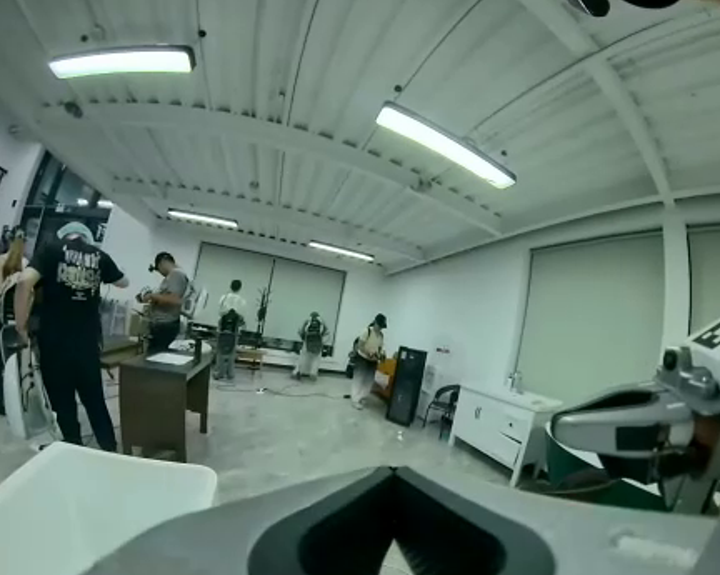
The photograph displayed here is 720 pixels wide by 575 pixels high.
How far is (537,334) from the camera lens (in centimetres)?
233.0

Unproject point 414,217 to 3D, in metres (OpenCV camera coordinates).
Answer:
(0.731, -0.984, 3.430)

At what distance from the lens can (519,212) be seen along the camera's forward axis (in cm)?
258.1

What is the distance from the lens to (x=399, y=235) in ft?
13.783

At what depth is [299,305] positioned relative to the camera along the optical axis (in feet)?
17.342

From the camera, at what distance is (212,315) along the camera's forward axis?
4869 mm

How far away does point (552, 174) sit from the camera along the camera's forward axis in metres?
1.841

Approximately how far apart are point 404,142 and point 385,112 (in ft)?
2.386

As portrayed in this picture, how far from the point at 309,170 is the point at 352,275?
288.4cm

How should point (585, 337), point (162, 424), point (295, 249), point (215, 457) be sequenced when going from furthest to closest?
point (295, 249) → point (585, 337) → point (215, 457) → point (162, 424)

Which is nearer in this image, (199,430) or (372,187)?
(199,430)

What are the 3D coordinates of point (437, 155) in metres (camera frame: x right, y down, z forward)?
(0.676, -1.227, 2.166)

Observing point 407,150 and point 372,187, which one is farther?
point 372,187

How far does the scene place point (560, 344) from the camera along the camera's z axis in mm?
2036

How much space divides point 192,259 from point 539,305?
5.850m

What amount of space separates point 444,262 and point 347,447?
323.9cm

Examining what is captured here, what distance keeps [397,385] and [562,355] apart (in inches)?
77.63

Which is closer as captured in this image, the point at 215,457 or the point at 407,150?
the point at 215,457

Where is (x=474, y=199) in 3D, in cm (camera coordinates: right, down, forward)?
(125.1, -103.4, 264.7)

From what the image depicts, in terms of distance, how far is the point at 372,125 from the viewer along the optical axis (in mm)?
1997

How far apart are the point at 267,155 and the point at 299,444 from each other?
298.9 centimetres

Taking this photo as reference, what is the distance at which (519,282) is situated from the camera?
2.639m

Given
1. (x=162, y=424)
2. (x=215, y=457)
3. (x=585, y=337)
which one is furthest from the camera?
(x=585, y=337)
